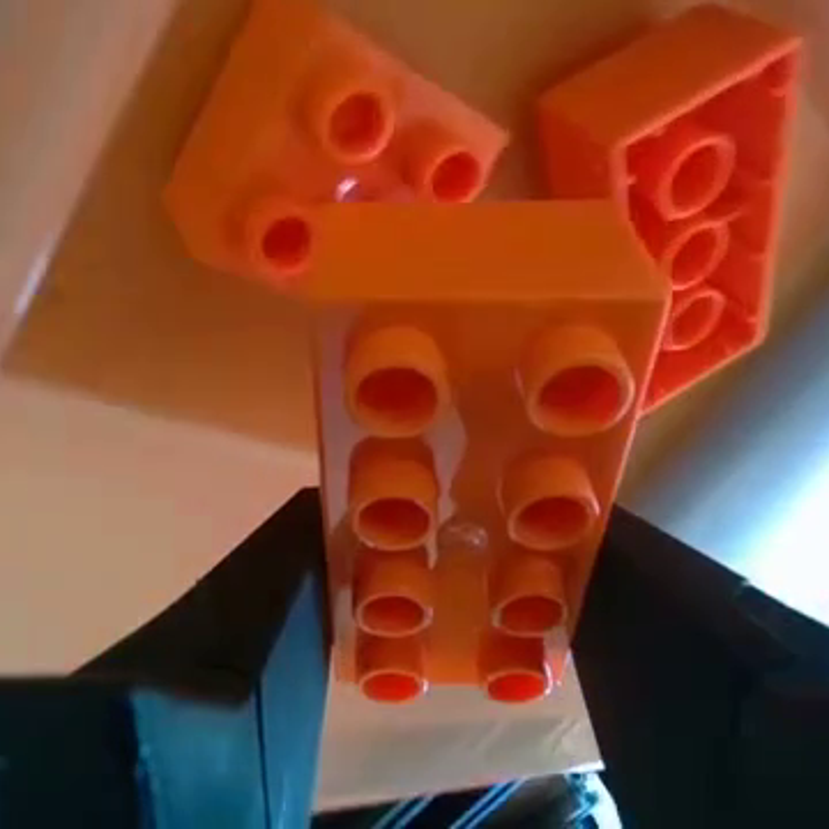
Q1. How far across, left or right, is the orange tray at pixel (61, 438) from the jaws in metres? No need to be exact.
A1. Roughly 0.06 m left for the orange tray at pixel (61, 438).

Q2. From the wrist camera view, how far is the orange-red block at pixel (468, 438) from the fingertips in metres? No need to be exact.
A2. Close to 0.04 m.

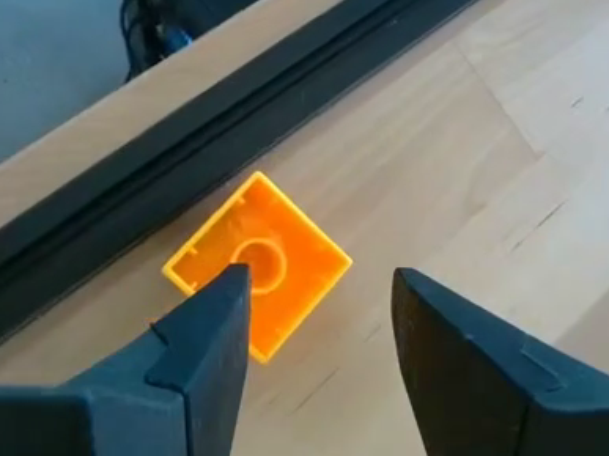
Q3. How far across, left or right, is the table rail at pixel (235, 120) from the jaws in metres? No need to be exact.
A3. Roughly 0.02 m left for the table rail at pixel (235, 120).

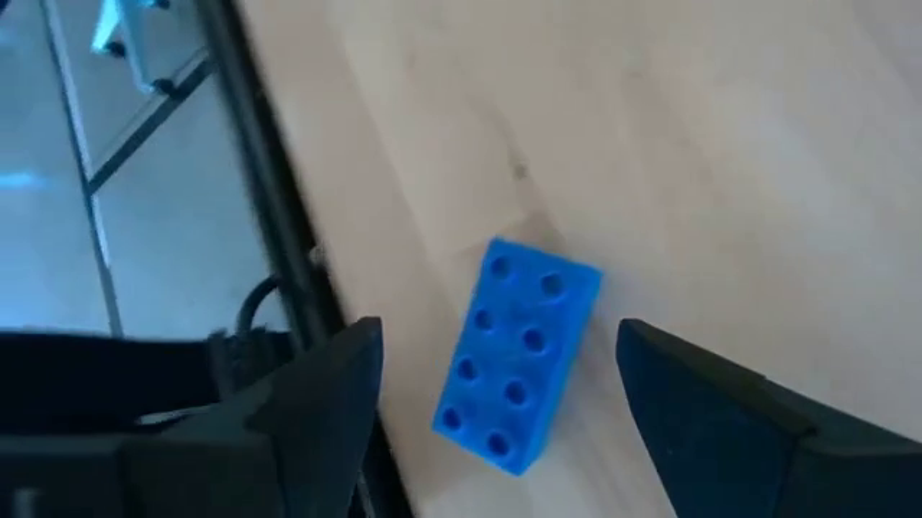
Q4. How far across, left or right, is the black frame rail at pixel (267, 171) from the jaws in metres? No need to be exact.
A4. Roughly 0.10 m left for the black frame rail at pixel (267, 171).

